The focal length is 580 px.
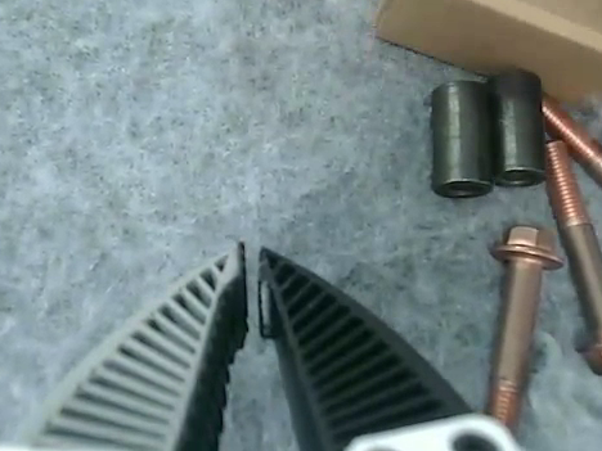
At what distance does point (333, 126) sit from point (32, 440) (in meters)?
0.130

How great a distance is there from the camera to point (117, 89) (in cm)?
17.9

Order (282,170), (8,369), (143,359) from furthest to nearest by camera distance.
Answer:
(282,170), (8,369), (143,359)

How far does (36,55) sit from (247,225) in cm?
8.4

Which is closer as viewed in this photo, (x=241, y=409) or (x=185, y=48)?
(x=241, y=409)

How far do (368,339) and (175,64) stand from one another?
0.120 metres

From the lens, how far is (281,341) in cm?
11.3

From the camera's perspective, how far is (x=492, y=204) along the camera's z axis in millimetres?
187

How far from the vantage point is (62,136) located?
17.3cm

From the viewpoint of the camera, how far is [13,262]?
0.533 feet

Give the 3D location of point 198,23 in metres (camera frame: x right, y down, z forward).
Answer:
(-0.034, -0.066, 0.189)

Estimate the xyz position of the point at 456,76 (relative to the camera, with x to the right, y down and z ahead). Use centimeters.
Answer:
(5.3, -5.1, 19.7)

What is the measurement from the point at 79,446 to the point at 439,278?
0.402 feet

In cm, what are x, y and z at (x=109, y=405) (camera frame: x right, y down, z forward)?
(-2.8, 2.7, 8.8)

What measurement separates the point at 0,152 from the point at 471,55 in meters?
0.148

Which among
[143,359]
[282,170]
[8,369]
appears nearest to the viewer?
[143,359]

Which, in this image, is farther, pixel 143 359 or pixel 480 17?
pixel 480 17

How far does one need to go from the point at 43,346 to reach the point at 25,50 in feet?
0.294

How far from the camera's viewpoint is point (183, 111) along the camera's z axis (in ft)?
0.591

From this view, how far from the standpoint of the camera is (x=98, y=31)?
18.3 cm

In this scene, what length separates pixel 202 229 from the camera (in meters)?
0.172

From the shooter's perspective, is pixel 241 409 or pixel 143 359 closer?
pixel 143 359

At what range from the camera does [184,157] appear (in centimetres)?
17.6
